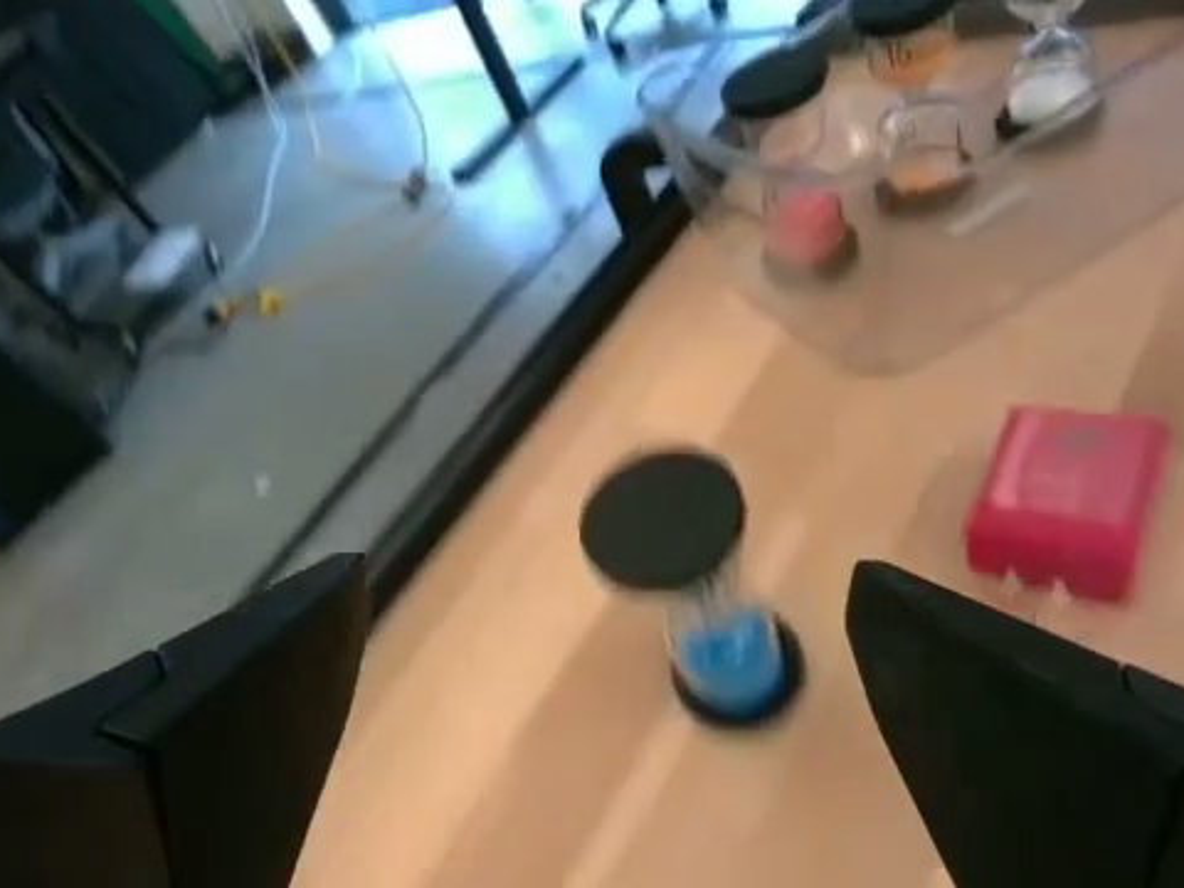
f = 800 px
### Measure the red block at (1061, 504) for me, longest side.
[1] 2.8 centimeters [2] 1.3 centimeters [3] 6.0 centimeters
3

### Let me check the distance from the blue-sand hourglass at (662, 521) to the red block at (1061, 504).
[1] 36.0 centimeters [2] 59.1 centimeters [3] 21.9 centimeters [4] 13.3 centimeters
4

